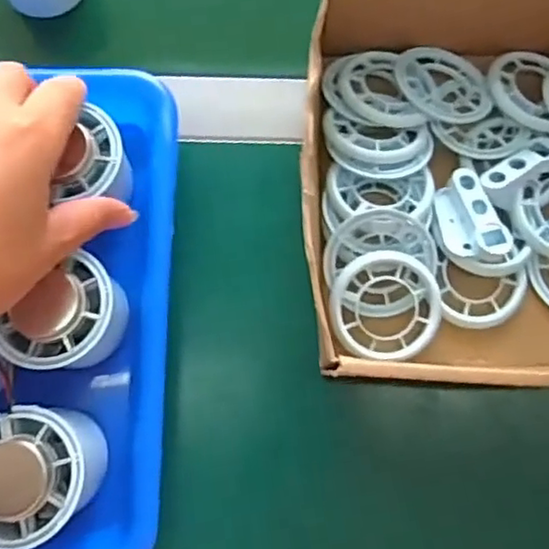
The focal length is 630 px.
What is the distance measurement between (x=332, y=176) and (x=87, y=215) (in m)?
0.13

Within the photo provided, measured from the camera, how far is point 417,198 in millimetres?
333

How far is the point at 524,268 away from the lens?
0.34 m

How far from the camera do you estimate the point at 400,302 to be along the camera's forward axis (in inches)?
12.96

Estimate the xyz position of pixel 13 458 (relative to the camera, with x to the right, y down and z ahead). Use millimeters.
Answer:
(-109, 74, 279)

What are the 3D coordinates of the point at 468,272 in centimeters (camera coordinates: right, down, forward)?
(10.3, -0.4, 33.4)

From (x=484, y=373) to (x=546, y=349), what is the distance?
3.36 inches

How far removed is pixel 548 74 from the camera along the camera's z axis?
346 millimetres

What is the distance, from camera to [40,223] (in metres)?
0.25

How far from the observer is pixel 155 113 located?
1.104ft

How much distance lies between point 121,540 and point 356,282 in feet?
0.53

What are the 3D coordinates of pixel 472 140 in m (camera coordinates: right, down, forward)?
(0.110, -0.077, 0.341)

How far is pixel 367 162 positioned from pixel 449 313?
90 millimetres

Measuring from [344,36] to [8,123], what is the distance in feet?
0.74

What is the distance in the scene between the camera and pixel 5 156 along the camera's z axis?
22.7 cm

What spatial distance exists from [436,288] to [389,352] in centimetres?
4.1

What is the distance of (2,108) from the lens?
237mm

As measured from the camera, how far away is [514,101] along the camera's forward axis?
0.34m
